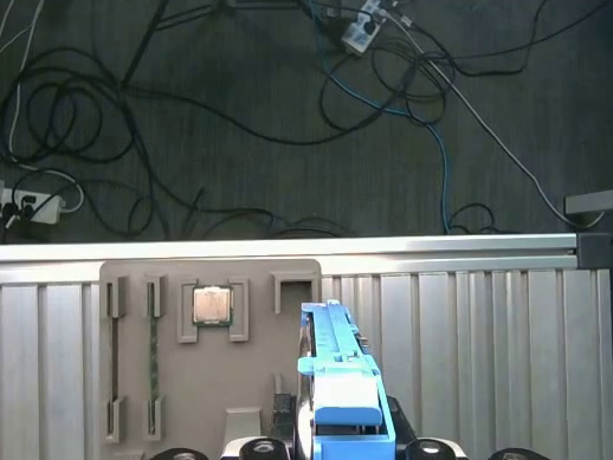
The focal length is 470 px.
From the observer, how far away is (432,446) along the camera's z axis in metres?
0.114

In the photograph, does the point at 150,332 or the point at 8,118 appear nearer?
the point at 150,332

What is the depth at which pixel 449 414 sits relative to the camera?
468 millimetres

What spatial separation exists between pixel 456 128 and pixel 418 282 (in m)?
0.999

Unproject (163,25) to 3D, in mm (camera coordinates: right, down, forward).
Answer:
(-389, -559, 1283)

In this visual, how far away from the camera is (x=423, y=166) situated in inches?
52.68

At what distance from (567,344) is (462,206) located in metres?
0.896

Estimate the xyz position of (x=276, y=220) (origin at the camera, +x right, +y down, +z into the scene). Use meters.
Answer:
(-0.082, -0.025, 1.287)

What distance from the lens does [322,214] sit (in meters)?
1.302

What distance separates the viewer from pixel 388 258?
47.2 centimetres

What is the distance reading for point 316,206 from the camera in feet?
4.268

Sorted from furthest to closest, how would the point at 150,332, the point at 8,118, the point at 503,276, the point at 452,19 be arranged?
1. the point at 452,19
2. the point at 8,118
3. the point at 503,276
4. the point at 150,332

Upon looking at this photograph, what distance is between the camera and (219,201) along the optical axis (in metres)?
1.273

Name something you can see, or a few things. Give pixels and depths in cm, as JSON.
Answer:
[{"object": "grey slotted holder plate", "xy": [252, 291], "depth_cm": 44.4}, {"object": "disk", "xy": [341, 384], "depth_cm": 12.8}, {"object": "thin memory stick", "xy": [152, 350], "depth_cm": 42.7}, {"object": "square chip", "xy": [211, 303], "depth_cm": 43.2}, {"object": "ribbed metal table", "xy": [489, 337], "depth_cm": 47.7}]

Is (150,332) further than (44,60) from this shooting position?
No

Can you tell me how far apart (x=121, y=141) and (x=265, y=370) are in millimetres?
1004

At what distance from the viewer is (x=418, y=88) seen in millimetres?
1348

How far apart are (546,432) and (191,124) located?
109.5 cm
